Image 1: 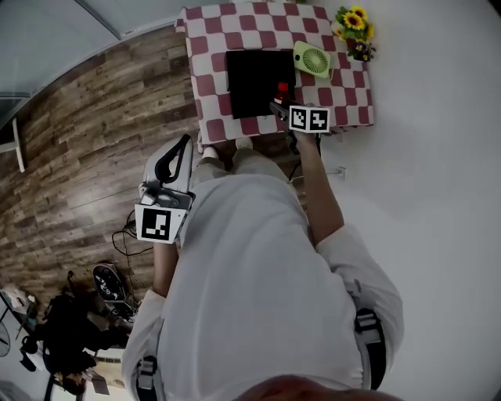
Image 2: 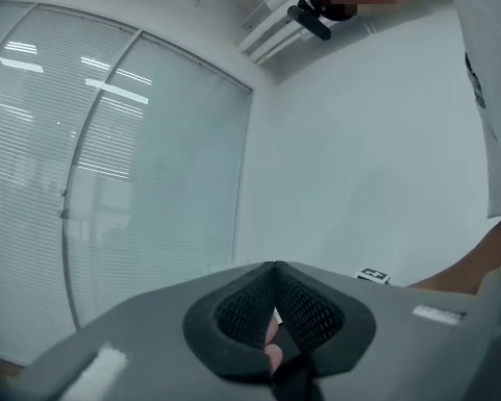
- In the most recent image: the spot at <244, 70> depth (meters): 1.127
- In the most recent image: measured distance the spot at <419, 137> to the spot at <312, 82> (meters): 0.916
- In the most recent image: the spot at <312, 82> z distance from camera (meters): 1.004
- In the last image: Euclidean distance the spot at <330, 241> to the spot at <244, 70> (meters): 1.529
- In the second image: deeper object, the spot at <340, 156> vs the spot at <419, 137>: spot at <340, 156>
